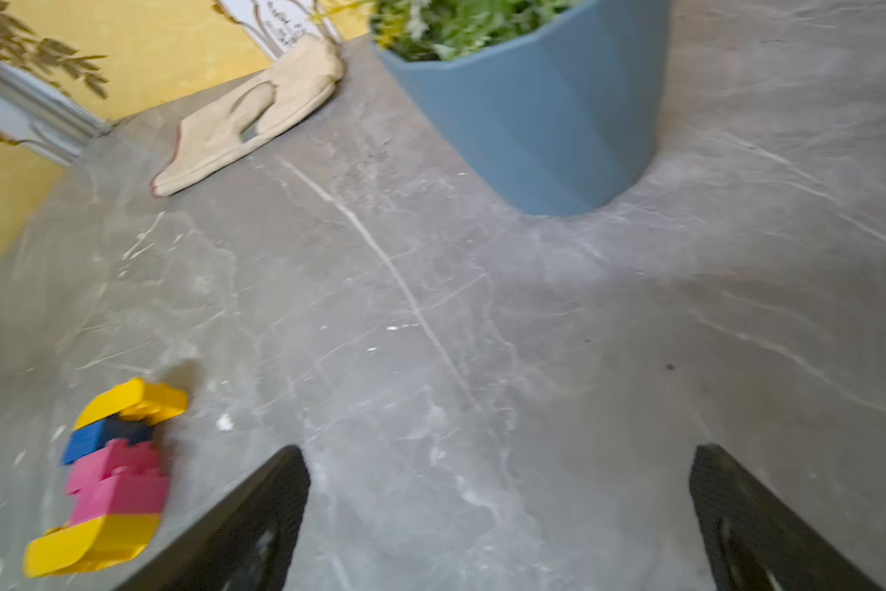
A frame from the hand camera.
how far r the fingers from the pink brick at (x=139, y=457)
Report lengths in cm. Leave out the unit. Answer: 29.9
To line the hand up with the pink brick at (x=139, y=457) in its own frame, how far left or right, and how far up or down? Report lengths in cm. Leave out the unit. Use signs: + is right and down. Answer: -23.4, 14.9
